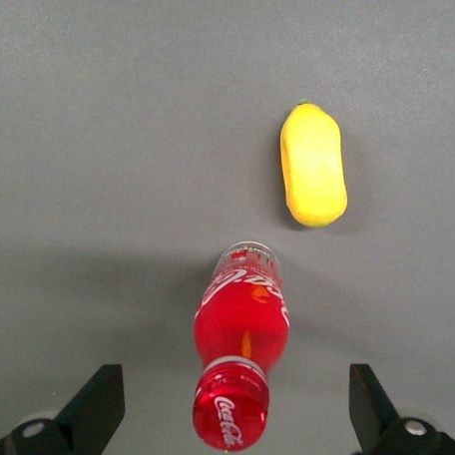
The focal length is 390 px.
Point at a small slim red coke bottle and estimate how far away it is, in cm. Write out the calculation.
Pixel: (241, 323)
Edge pixels: (197, 345), (285, 347)
Apparent span = sqrt((285 - 197)^2 + (347 - 345)^2) = 88 px
Actual span ≈ 4.4 cm
Distance = focal length * actual span / apparent span = 390 * 4.4 / 88 = 19.5 cm
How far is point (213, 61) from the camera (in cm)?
28.1
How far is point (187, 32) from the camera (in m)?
0.277
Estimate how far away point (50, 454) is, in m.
0.084
